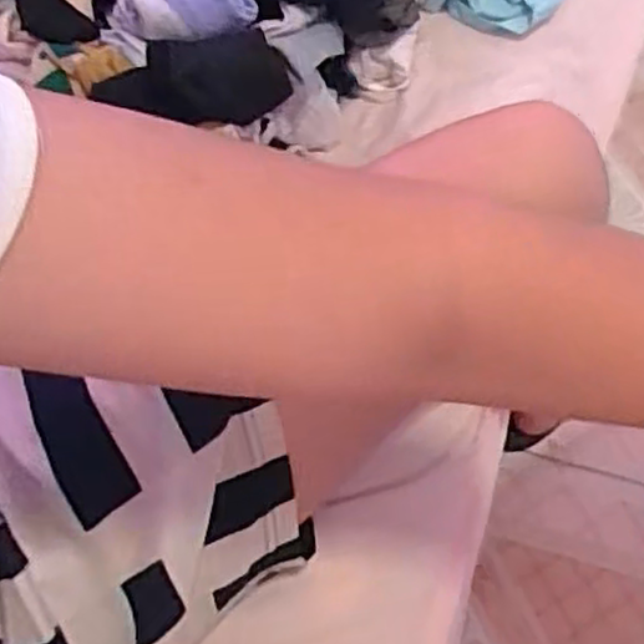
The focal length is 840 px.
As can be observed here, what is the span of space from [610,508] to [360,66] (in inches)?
22.17

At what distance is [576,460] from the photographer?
37.43 inches

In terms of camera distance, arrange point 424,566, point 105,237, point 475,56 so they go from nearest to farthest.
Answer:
point 105,237, point 424,566, point 475,56

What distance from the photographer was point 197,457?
47.8 cm

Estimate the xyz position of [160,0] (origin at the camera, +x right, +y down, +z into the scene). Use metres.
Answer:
(-0.119, -0.237, 0.608)

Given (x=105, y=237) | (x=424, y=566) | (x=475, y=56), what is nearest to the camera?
(x=105, y=237)

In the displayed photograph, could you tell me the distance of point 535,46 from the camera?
0.708m

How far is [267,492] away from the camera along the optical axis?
50.3cm

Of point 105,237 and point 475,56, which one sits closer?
point 105,237

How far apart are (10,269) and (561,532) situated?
841 millimetres

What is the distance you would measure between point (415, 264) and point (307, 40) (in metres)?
0.433

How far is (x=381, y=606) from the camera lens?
0.594 m

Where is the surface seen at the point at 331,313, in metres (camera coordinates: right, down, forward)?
(0.004, -0.004, 0.248)

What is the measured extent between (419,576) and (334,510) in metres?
0.074

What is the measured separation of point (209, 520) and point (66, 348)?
273 millimetres

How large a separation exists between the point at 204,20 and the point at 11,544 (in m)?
0.361

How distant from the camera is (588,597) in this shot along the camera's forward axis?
899 millimetres

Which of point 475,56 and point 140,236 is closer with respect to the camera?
point 140,236

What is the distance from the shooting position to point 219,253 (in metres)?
0.237

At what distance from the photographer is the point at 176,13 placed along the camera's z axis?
606 mm

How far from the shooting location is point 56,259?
0.757ft

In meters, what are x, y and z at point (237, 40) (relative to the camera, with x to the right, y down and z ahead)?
(-0.064, -0.213, 0.623)
